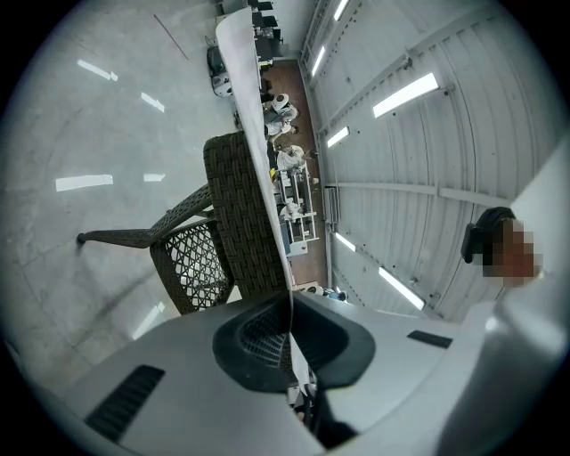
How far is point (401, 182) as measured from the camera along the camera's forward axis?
77.71 inches

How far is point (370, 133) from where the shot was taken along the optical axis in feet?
7.905

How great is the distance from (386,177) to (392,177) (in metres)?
0.176

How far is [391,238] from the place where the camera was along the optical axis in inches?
97.76

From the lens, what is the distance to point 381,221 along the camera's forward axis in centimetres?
274.2

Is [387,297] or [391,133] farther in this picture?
[387,297]

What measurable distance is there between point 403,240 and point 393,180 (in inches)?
47.85

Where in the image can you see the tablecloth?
[241,63]

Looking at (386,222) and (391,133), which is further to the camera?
(386,222)

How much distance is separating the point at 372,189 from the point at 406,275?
2.075 meters

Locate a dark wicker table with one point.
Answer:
(241, 215)

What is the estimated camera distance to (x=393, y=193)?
7.420 feet

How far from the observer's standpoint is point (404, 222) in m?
2.081

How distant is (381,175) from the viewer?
8.058ft

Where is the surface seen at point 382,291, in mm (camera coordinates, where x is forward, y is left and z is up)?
(2785, -2441, -1656)

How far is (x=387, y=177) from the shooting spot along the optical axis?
228.7cm

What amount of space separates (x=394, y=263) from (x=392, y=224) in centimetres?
85.4

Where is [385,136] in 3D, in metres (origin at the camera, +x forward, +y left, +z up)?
(2.033, -1.987, 1.814)
